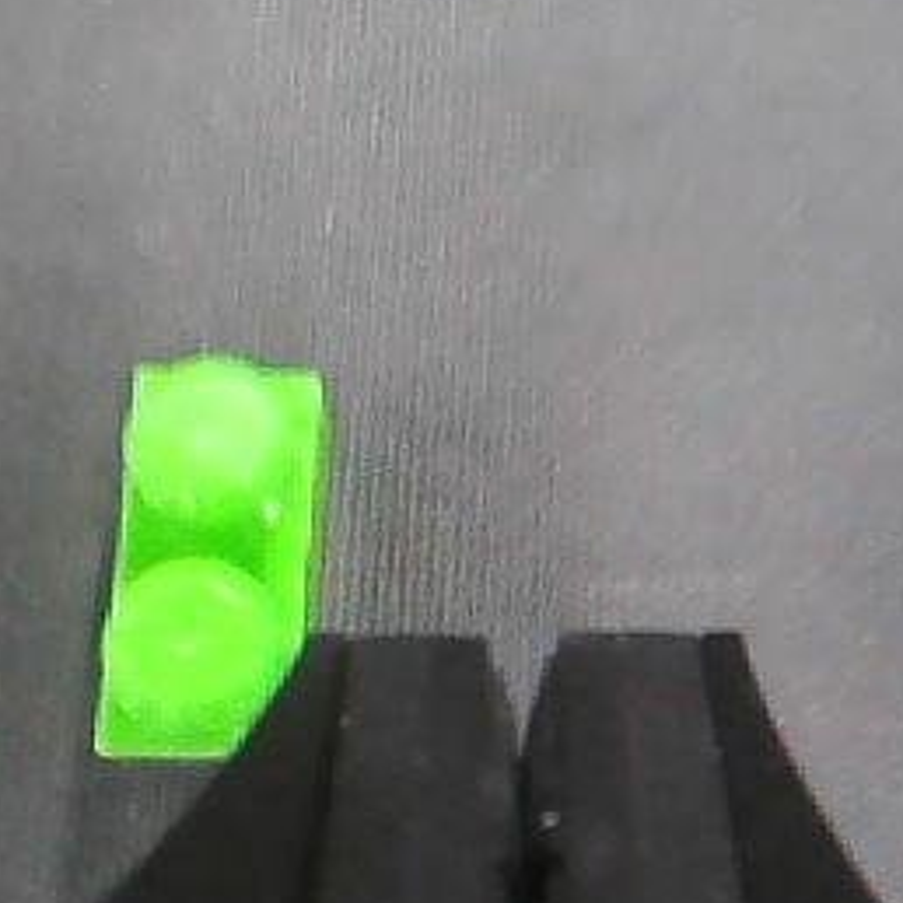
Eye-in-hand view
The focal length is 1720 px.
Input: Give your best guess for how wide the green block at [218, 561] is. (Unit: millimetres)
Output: Approx. 33mm
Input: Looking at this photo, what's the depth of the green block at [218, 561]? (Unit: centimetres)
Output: Approx. 27.0cm
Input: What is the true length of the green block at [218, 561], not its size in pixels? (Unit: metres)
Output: Approx. 0.062m
